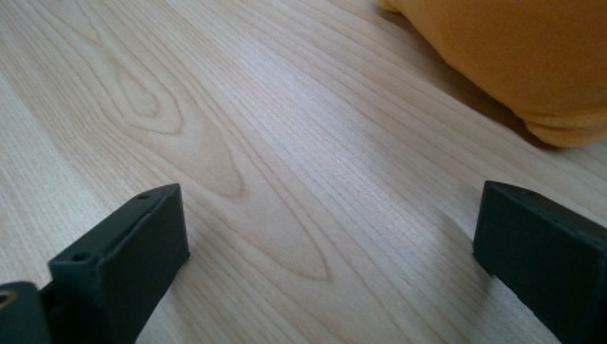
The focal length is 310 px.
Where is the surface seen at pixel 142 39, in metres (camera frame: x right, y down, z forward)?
(-0.074, -0.061, 0.142)

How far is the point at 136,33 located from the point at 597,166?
198 mm

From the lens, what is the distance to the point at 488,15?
9.1 centimetres

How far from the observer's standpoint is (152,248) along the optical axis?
0.219ft

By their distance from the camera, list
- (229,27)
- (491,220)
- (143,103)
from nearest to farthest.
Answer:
(491,220), (143,103), (229,27)

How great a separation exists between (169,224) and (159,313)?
0.03m

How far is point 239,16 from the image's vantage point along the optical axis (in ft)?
0.49

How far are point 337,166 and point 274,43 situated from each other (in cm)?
6.8

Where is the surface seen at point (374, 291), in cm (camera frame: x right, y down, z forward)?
(2.1, 3.6, 9.3)

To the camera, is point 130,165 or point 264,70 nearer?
point 130,165

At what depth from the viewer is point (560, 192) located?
0.355 feet

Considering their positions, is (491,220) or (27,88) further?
(27,88)

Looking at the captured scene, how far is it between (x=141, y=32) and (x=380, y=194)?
131 mm

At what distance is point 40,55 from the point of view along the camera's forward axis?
13.7 cm

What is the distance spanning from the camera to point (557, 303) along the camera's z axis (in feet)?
0.20

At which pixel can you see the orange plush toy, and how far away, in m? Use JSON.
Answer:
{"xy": [514, 58], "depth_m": 0.095}

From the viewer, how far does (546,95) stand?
3.80 inches

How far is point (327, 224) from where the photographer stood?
103mm

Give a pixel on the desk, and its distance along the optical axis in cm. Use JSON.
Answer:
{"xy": [272, 144], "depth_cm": 11.7}
